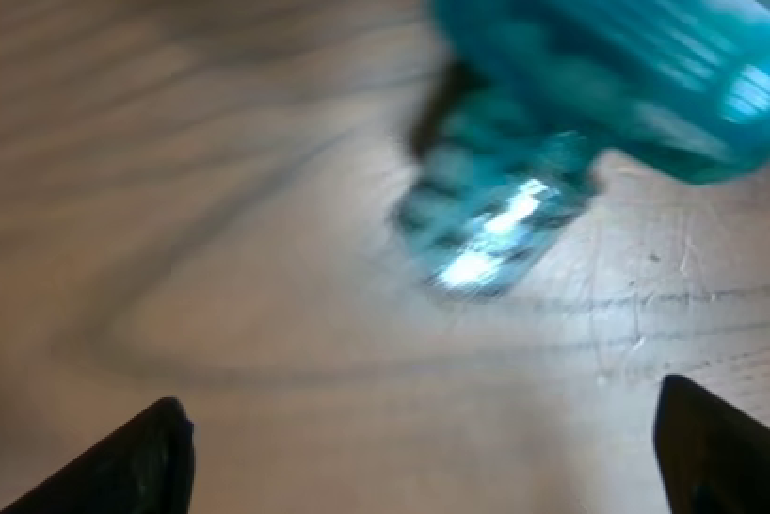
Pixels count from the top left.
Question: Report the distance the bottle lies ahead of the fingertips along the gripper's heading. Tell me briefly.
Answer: Around 21 mm forward.

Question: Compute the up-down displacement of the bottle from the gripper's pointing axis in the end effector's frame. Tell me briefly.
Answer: Jog 63 mm up.

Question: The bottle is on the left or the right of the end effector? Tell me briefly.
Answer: Confirmed: right.

